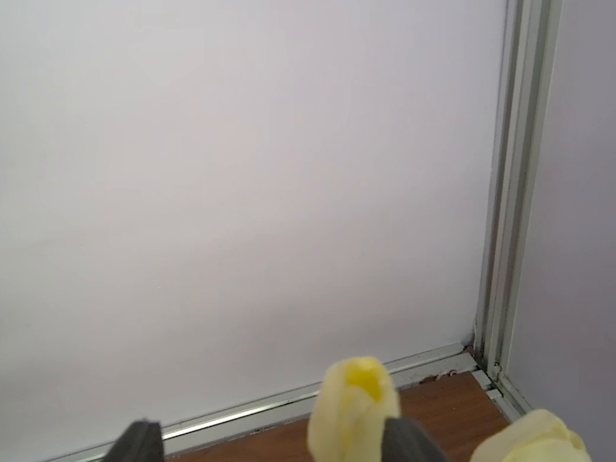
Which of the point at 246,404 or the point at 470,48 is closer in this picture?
the point at 470,48

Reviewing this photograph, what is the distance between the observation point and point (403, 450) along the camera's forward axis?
87 mm

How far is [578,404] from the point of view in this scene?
479 mm

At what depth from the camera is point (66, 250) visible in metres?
0.38

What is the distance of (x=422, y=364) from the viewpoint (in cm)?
57.0

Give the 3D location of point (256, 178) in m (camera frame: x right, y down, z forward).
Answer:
(-0.053, -0.050, 0.398)

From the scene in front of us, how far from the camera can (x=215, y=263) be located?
42.5 cm

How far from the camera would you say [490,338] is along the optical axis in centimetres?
54.8

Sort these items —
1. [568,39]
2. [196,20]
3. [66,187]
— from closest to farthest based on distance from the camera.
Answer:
[196,20] → [66,187] → [568,39]

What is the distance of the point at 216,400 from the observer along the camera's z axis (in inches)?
19.84

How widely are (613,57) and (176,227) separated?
39.6 centimetres

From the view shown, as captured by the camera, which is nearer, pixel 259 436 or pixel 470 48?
pixel 470 48

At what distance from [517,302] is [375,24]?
34.9 centimetres

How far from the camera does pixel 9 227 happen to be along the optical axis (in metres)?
0.35

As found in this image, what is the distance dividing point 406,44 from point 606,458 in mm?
435

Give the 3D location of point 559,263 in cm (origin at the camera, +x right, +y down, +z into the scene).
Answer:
(25.2, 3.0, 45.3)

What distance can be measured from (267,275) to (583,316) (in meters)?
0.32
